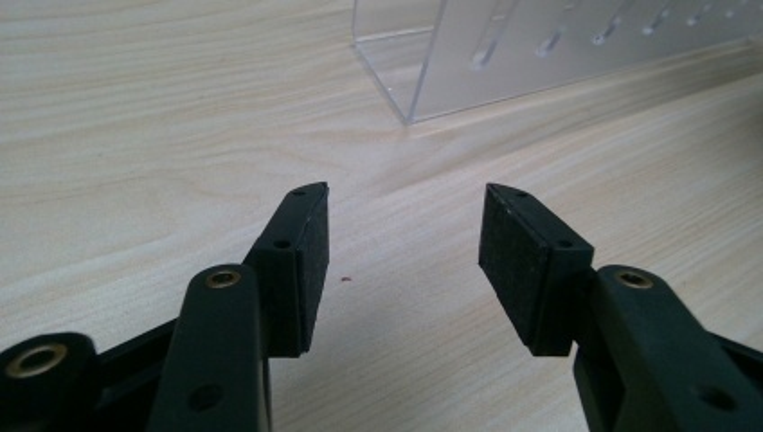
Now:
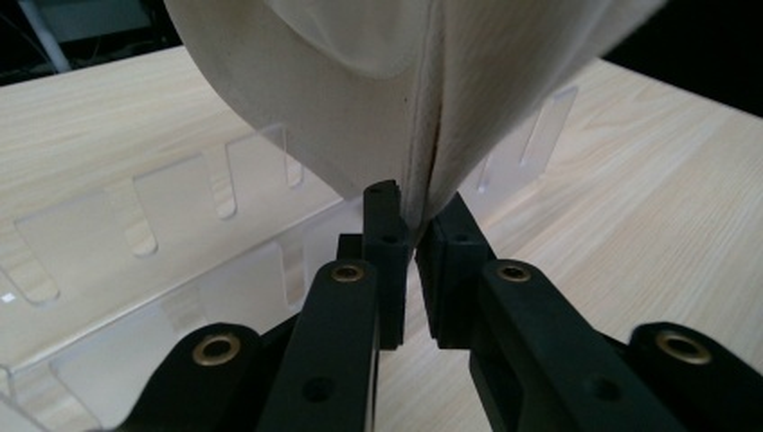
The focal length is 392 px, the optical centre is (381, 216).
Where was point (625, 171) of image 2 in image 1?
out of view
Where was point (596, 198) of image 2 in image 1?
out of view
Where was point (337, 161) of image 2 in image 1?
out of view
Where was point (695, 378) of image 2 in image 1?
on the gripper
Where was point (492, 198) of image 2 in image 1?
[711, 39]
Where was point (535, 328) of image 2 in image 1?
on the gripper
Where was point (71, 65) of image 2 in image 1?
out of view
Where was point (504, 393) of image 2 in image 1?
on the gripper
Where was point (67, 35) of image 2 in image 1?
out of view
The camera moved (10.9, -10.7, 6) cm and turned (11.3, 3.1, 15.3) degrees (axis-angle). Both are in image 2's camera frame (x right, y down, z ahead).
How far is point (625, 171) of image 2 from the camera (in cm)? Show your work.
Match in image 1: out of view, so can't triangulate
Estimated depth ≈ 27.5 cm
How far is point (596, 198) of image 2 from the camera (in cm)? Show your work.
Match in image 1: out of view, so can't triangulate
Estimated depth ≈ 25.4 cm
